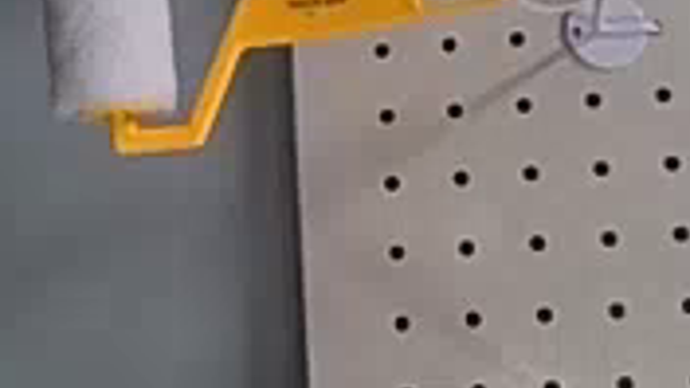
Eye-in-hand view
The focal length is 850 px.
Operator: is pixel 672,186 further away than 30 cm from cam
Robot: Yep.
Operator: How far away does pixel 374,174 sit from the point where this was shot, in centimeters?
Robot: It's 36.3 cm away.
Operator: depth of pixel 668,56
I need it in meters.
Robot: Roughly 0.357 m from the viewpoint.
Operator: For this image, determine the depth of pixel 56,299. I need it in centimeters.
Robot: About 40.0 cm from the camera.
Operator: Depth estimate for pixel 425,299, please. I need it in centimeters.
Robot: Looks like 35.7 cm.
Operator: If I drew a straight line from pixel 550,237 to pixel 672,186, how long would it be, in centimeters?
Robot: approx 5.4 cm
